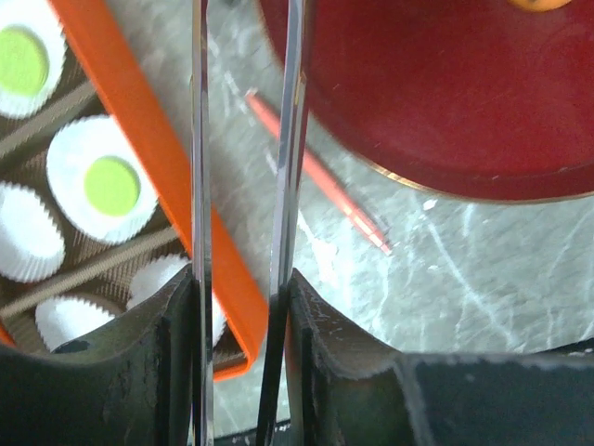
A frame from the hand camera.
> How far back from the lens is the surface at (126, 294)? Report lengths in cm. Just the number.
30.5
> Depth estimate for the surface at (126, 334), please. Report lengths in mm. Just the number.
80
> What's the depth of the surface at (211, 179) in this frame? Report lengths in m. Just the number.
0.294
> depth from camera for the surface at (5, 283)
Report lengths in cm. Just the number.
31.1
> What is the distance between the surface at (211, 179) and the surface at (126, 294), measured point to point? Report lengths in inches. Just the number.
4.5
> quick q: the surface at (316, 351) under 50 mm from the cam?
No
